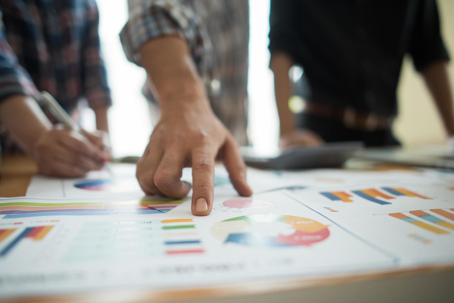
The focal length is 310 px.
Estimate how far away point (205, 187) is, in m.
0.226
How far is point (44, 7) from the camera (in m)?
0.506
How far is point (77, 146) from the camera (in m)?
0.339
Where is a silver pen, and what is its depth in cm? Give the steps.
Location: (64, 117)
Opposite edges: (40, 92), (112, 175)
Span in pixels = sqrt((112 - 40)**2 + (175 - 92)**2) = 110 px
True span ~ 12.5 cm
Depth = focal length * true span / span in pixels = 310 * 12.5 / 110 = 35.2 cm
